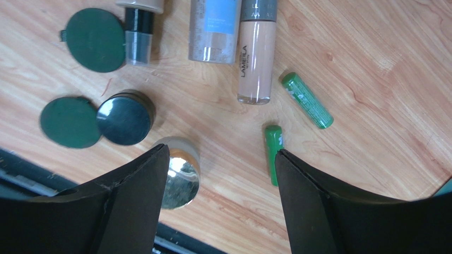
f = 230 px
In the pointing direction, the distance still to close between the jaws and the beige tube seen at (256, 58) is 8.6 centimeters.
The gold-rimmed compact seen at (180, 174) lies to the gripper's left.
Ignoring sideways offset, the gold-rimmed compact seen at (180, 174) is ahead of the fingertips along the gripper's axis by 1.3 centimeters.
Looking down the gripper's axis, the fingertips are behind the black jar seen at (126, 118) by 4.6 centimeters.
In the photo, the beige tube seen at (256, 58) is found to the right of the gripper.
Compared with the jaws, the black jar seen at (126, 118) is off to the left.
